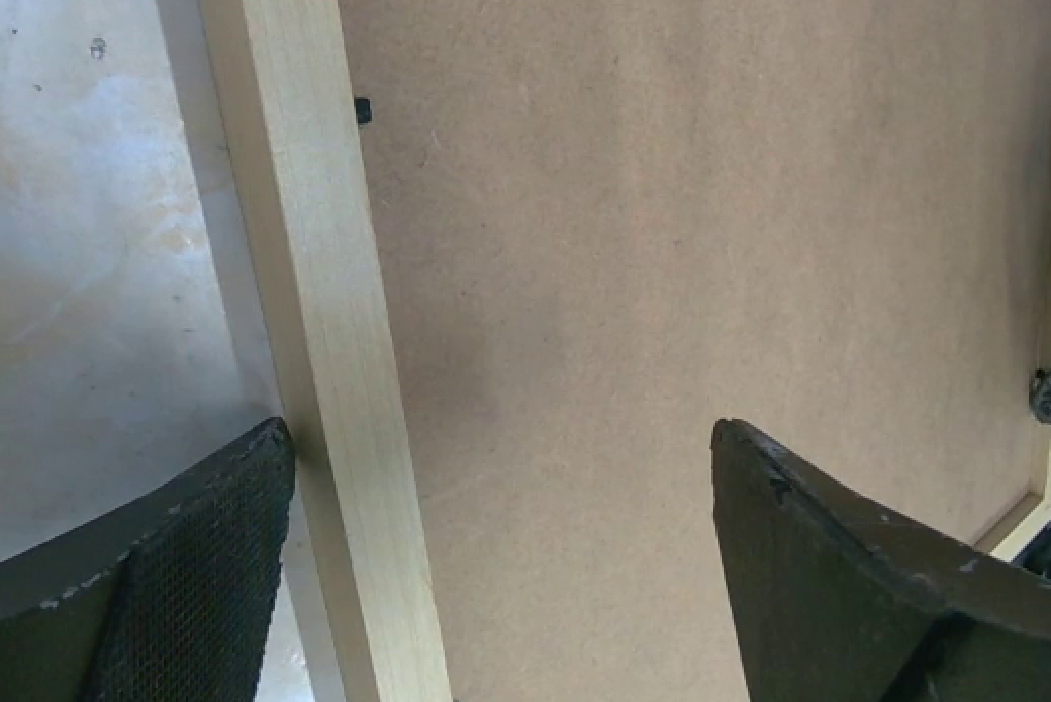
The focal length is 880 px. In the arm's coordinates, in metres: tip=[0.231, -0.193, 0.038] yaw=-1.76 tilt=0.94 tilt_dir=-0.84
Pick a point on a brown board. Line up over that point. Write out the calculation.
Brown board: pixel (704, 47)
Where the gripper would land: (430, 416)
Offset right in the picture ≈ 0.075 m
Offset up in the picture ≈ 0.074 m
Picture right, in the arm's axes = (cos(yaw), sin(yaw)) = (cos(-1.76), sin(-1.76)) = (-0.188, -0.982)
Picture up, in the arm's axes = (-sin(yaw), cos(yaw)) = (0.982, -0.188)
Move = offset right · picture right + offset up · picture up = 0.075 · (-0.188, -0.982) + 0.074 · (0.982, -0.188) = (0.059, -0.088) m
Goal = tip + move = (0.231, -0.193) + (0.059, -0.088) = (0.290, -0.281) m
Length of the move = √(0.059² + (-0.088)²) = 0.106 m
Lined up before moving (within 0.02 m)? 0.106 ≥ 0.02, so no
